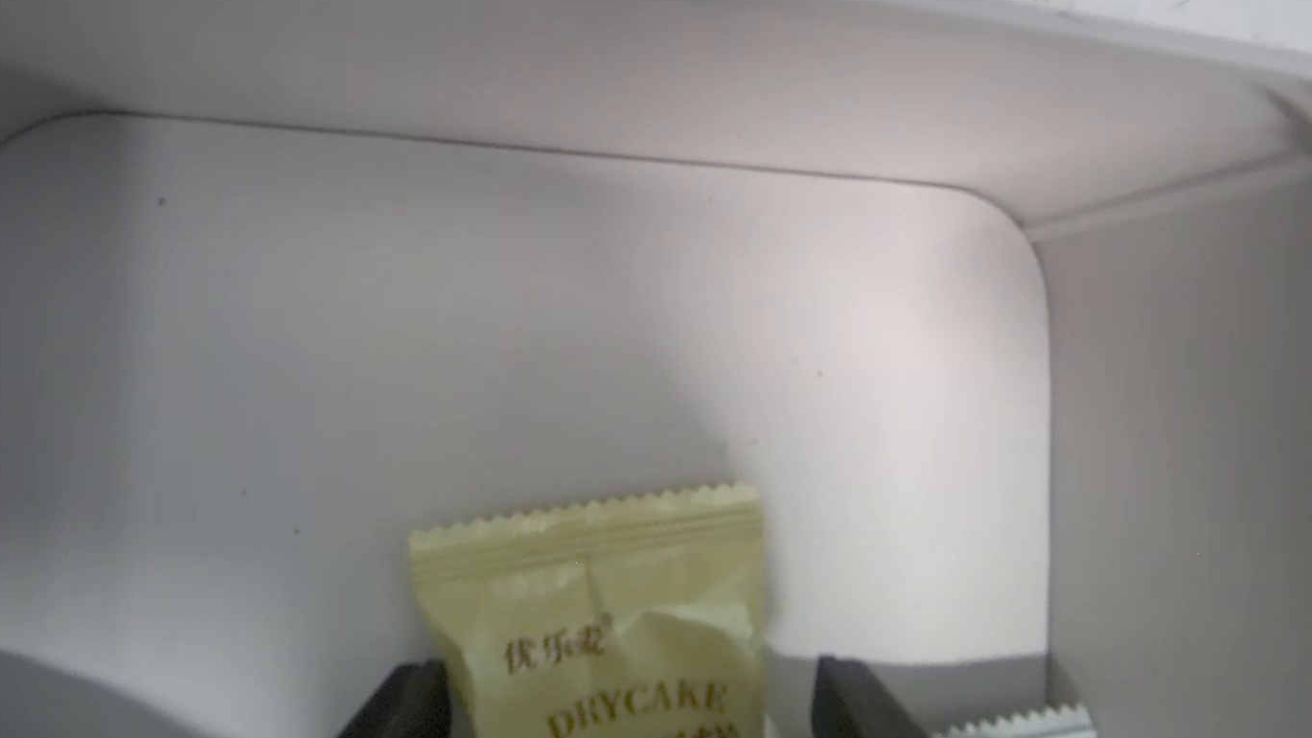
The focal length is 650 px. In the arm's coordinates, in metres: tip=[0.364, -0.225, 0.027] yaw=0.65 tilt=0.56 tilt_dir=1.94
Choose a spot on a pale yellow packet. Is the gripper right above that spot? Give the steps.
Pale yellow packet: at (593, 611)
Spot straight below the gripper: (619, 694)
Error right in the image ≈ -0.005 m
Error up in the image ≈ 0.012 m
Image right, in the arm's axes = (cos(yaw), sin(yaw)) = (cos(0.65), sin(0.65)) = (0.796, 0.605)
Image up, in the arm's axes = (-sin(yaw), cos(yaw)) = (-0.605, 0.796)
Move = error right * image right + error up * image up = -0.005 * (0.796, 0.605) + 0.012 * (-0.605, 0.796) = (-0.011, 0.007) m
New position = tip + move = (0.364, -0.225) + (-0.011, 0.007) = (0.353, -0.218) m
Distance to move = sqrt((-0.011)^2 + 0.007^2) = 0.013 m
Lined up (within 0.02 m)? 0.013 < 0.02, so yes
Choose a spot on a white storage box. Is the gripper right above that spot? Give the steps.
White storage box: at (426, 224)
Spot straight below the gripper: (619, 694)
Error right in the image ≈ -0.030 m
Error up in the image ≈ 0.068 m
Image right, in the arm's axes = (cos(yaw), sin(yaw)) = (cos(0.65), sin(0.65)) = (0.796, 0.605)
Image up, in the arm's axes = (-sin(yaw), cos(yaw)) = (-0.605, 0.796)
Move = error right * image right + error up * image up = -0.030 * (0.796, 0.605) + 0.068 * (-0.605, 0.796) = (-0.065, 0.036) m
New position = tip + move = (0.364, -0.225) + (-0.065, 0.036) = (0.299, -0.189) m
Distance to move = sqrt((-0.065)^2 + 0.036^2) = 0.074 m
Lined up (within 0.02 m)? 0.074 >= 0.02, so no
